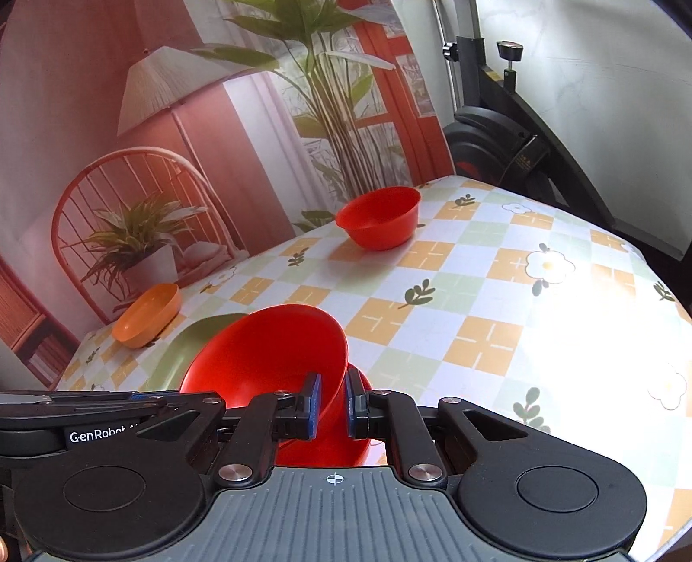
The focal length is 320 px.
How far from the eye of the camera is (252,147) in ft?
1.915

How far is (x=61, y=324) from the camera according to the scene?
0.638 metres

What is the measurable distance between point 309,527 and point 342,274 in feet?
1.241

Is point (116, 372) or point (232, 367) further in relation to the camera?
point (116, 372)

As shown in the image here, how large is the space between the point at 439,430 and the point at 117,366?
0.555 metres

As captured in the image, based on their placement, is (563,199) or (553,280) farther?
(563,199)

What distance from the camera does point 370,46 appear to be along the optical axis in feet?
1.666

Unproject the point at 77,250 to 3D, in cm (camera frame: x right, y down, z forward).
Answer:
(-57.7, -11.6, 56.2)

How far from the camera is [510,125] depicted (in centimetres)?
53.0

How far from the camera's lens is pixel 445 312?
298 millimetres

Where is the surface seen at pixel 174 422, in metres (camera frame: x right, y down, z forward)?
(-0.043, 0.033, 0.078)

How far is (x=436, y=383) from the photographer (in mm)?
246

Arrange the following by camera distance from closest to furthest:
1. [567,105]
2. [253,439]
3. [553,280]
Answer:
[253,439] < [553,280] < [567,105]

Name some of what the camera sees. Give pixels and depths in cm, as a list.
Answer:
- checked tablecloth [489, 337]: 25.6 cm

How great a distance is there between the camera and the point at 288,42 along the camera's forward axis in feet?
1.562

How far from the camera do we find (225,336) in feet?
0.684

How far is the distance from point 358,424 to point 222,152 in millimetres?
623

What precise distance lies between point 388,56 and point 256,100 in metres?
0.291
